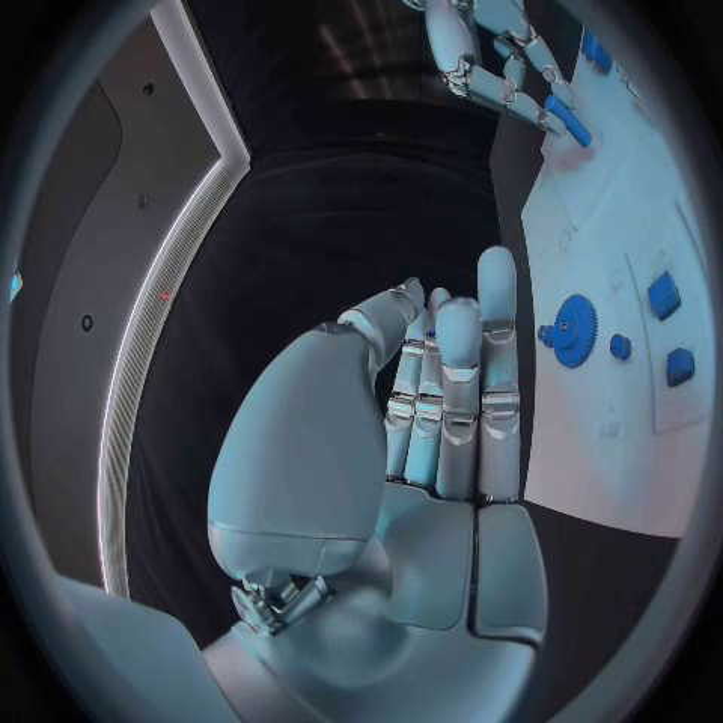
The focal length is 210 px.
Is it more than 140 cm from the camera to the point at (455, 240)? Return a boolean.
False
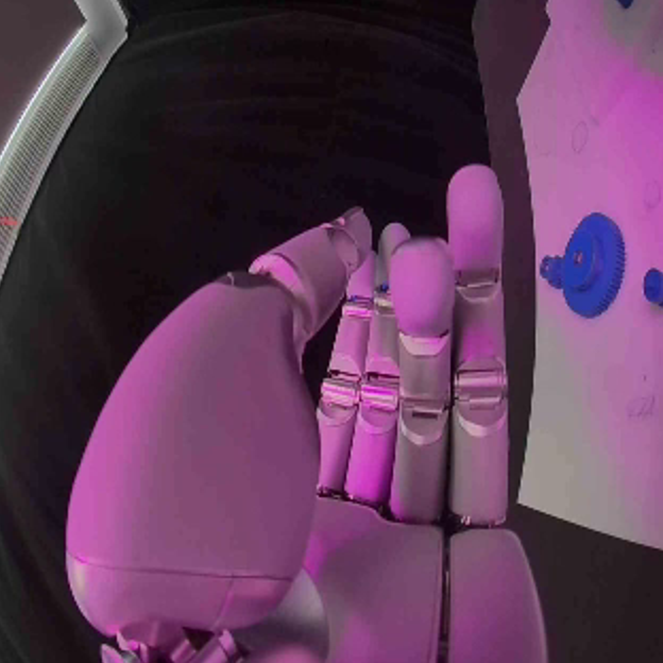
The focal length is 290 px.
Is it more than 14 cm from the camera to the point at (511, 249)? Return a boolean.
True
